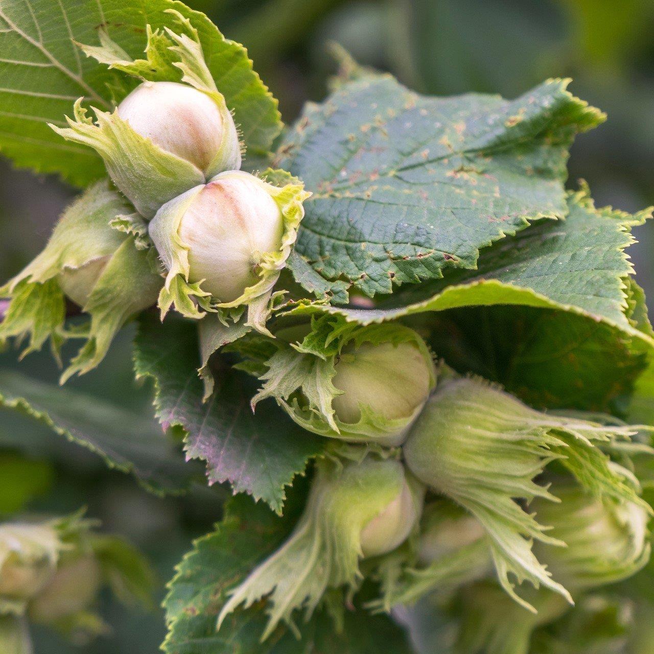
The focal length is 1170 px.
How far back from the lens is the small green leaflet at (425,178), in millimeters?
approx. 210 millimeters
